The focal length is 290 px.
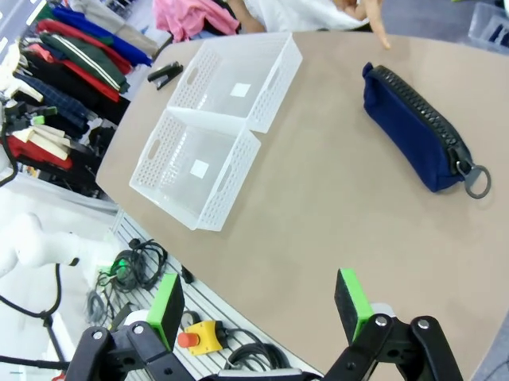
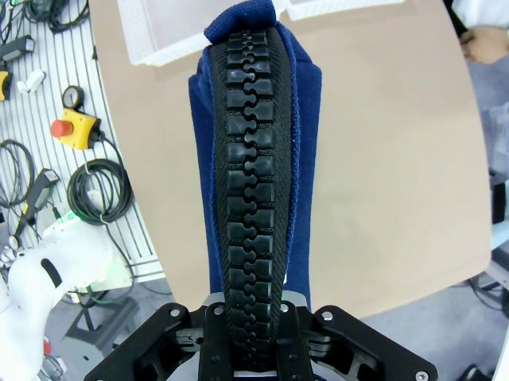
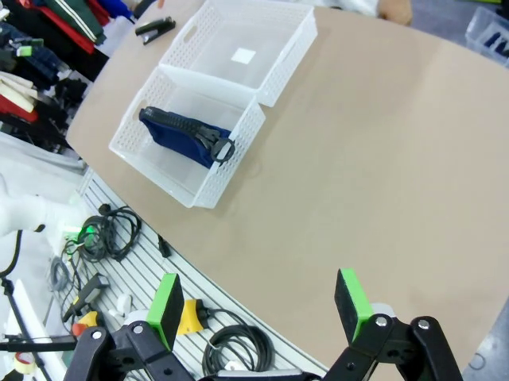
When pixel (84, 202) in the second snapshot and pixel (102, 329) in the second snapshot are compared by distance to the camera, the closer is pixel (84, 202) in the second snapshot.
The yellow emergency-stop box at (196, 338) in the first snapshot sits 596 millimetres from the camera.
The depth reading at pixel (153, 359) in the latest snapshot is 78 millimetres.
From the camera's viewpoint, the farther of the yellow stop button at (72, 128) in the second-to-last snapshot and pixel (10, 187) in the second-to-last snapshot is pixel (10, 187) in the second-to-last snapshot.
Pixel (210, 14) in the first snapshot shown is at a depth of 1888 millimetres.
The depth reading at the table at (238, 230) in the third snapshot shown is 484 millimetres.
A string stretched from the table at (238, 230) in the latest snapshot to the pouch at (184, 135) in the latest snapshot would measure 192 millimetres.
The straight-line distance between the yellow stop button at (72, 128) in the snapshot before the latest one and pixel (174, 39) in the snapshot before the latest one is 301 millimetres.
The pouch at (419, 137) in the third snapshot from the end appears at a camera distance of 332 millimetres.
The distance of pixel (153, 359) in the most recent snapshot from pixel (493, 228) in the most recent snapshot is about 449 millimetres.
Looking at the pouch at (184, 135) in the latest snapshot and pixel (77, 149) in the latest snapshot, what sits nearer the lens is the pouch at (184, 135) in the latest snapshot.
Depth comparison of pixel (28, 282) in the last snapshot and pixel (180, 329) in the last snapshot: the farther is pixel (28, 282) in the last snapshot.
